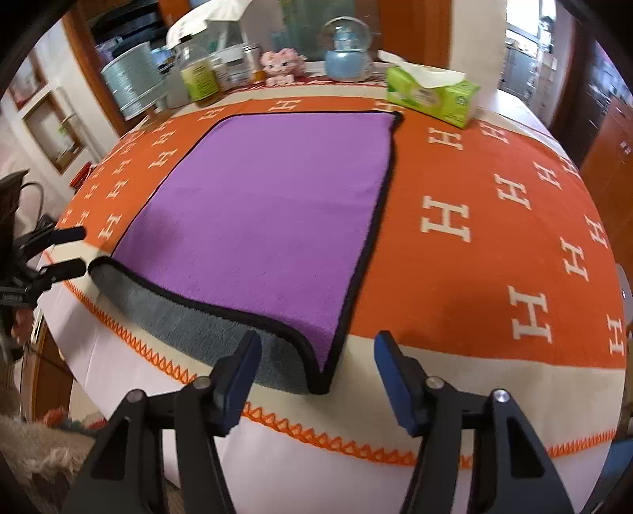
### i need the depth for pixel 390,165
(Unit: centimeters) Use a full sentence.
The estimated depth of pixel 390,165 from the camera is 22.7cm.

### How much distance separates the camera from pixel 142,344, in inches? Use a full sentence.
Pixel 142,344 has a depth from the camera of 6.9in.

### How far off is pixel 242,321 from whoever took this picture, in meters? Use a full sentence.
The distance from the camera to pixel 242,321 is 0.153m.

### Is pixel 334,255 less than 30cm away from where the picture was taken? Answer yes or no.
yes

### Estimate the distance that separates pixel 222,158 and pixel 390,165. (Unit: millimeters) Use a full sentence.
Going straight from pixel 222,158 to pixel 390,165 covers 211mm.

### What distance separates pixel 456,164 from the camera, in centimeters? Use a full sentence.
Pixel 456,164 sits 22.7cm from the camera.

